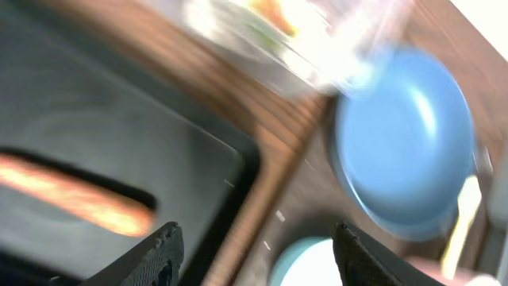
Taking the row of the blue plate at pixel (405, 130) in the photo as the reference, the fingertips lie below it.
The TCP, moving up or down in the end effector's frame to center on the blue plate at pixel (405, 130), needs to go 5.9cm down.
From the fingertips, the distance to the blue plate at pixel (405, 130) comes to 31.1cm.
